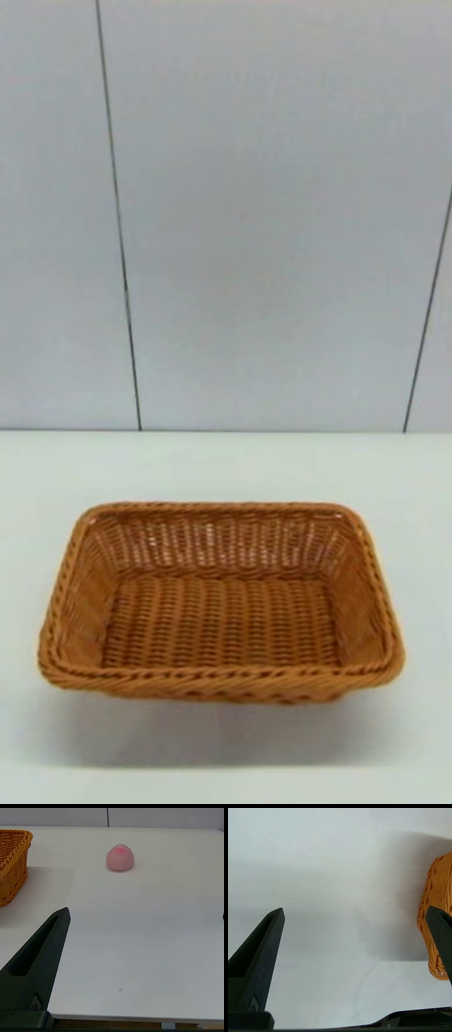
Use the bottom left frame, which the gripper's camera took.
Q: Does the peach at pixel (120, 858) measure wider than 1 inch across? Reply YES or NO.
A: YES.
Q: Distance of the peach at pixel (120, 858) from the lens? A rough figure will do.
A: 45 centimetres.
